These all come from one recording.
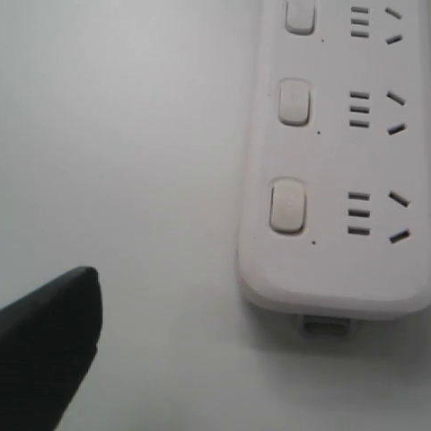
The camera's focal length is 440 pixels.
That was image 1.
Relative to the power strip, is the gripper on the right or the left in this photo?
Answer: left
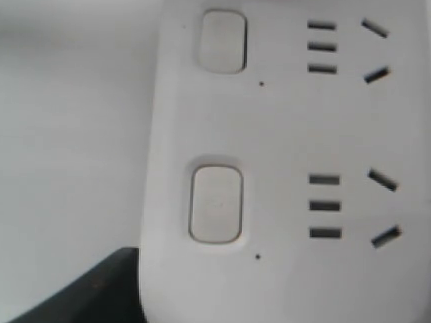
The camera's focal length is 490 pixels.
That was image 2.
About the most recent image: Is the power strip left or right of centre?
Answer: right
